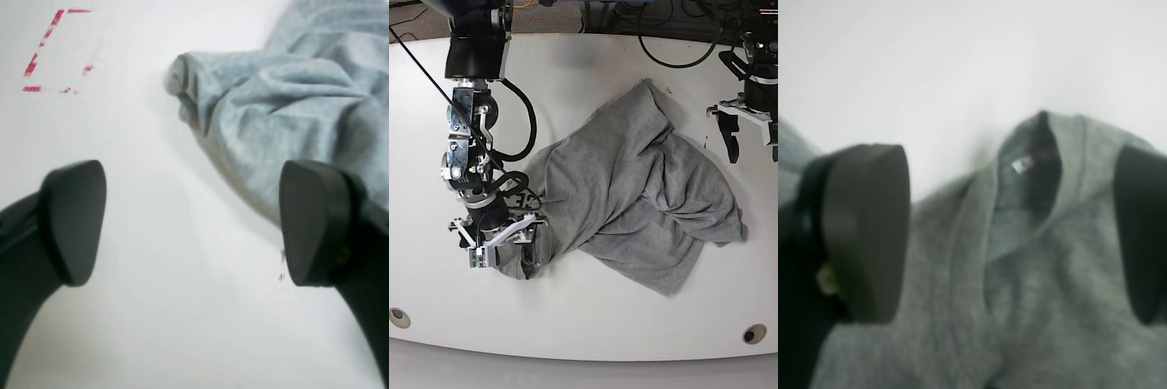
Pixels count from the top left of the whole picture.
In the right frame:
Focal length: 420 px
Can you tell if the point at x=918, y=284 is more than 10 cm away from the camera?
Yes
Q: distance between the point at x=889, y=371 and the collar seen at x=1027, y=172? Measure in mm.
Looks like 136 mm.
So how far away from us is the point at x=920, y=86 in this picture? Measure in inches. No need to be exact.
Roughly 13 in.
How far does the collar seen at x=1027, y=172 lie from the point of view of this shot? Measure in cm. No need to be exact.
It's roughly 26 cm from the lens.
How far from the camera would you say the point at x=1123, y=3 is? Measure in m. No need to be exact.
It's roughly 0.35 m from the lens.
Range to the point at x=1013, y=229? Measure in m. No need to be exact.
Depth: 0.25 m.
